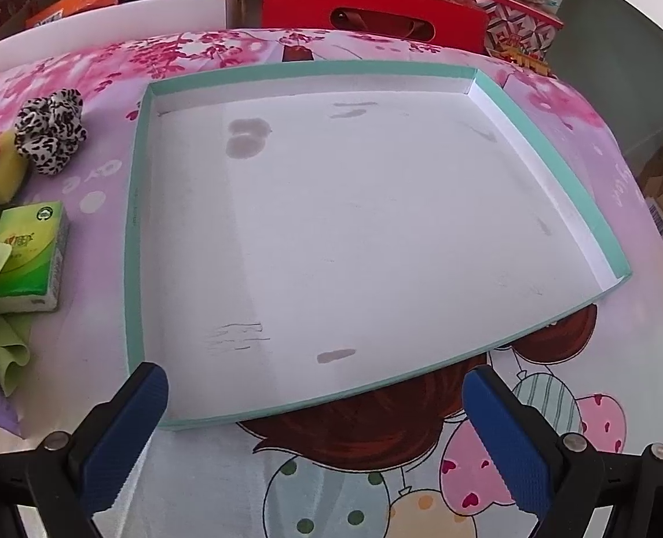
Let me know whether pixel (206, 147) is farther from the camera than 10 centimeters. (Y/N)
Y
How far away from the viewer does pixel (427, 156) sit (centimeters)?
Looking through the camera, pixel (427, 156) is about 24.1 centimeters away.
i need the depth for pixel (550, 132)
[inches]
The camera is separated from pixel (550, 132) by 11.6 inches.
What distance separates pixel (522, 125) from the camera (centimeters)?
Along the camera's viewing axis, pixel (522, 125) is 25.4 centimeters out.
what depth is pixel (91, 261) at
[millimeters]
Seen from the camera, pixel (91, 261) lies at a depth of 169 millimeters.
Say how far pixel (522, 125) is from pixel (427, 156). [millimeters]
The segment joining pixel (522, 125) and pixel (427, 156) has a length of 104 millimeters.
